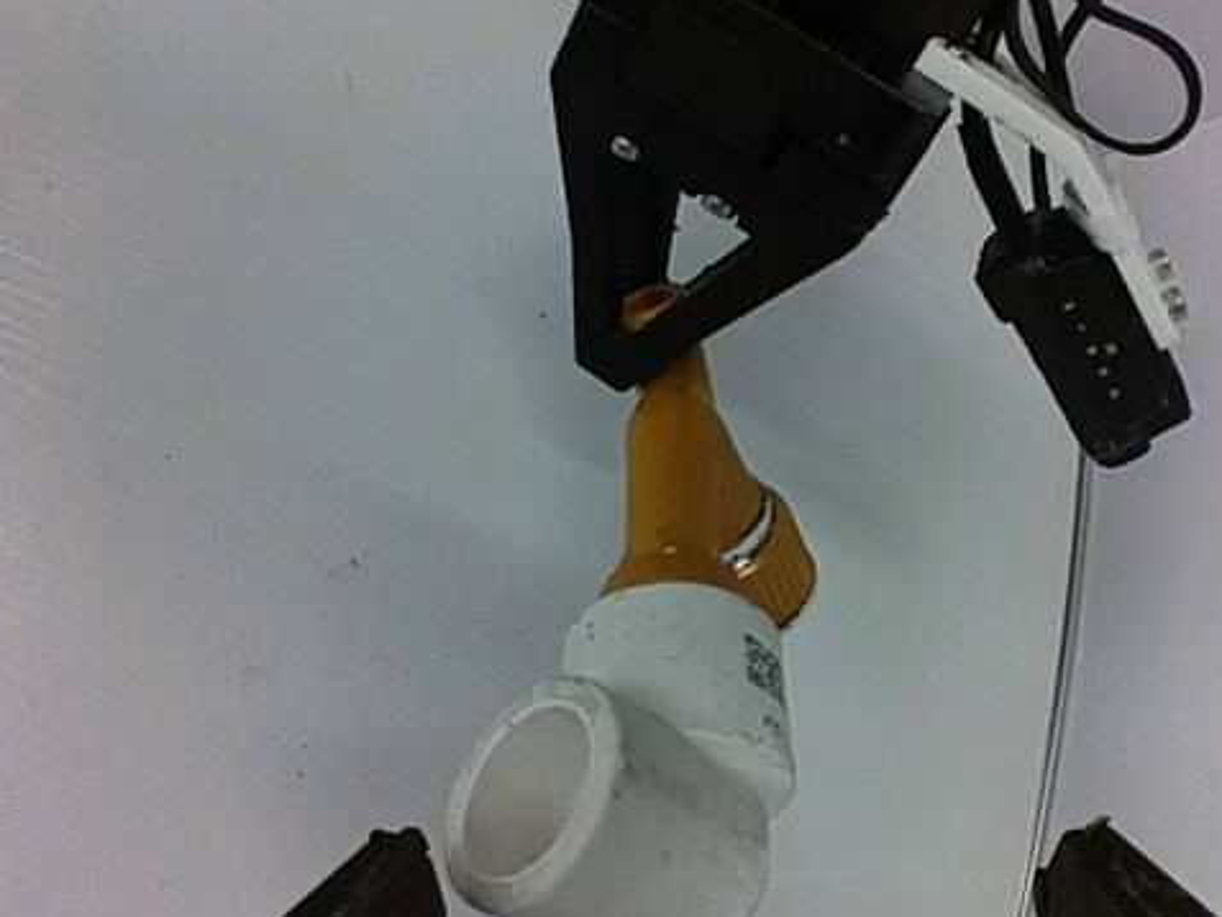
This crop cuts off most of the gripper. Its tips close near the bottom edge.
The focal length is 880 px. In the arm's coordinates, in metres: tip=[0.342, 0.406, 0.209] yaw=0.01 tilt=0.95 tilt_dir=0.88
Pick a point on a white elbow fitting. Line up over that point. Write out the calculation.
White elbow fitting: at (618, 797)
Where the gripper would land: (654, 850)
Offset right in the picture ≈ -0.006 m
Offset up in the picture ≈ 0.008 m
Picture right, in the arm's axes = (cos(yaw), sin(yaw)) = (cos(0.01), sin(0.01)) = (1.000, 0.010)
Picture up, in the arm's axes = (-sin(yaw), cos(yaw)) = (-0.010, 1.000)
Move = offset right × picture right + offset up × picture up = -0.006 × (1.000, 0.010) + 0.008 × (-0.010, 1.000) = (-0.006, 0.008) m
New position = tip + move = (0.342, 0.406) + (-0.006, 0.008) = (0.336, 0.414) m
Distance to move = √((-0.006)² + 0.008²) = 0.010 m
Lined up before the move (within 0.02 m)? 0.010 < 0.02, so yes
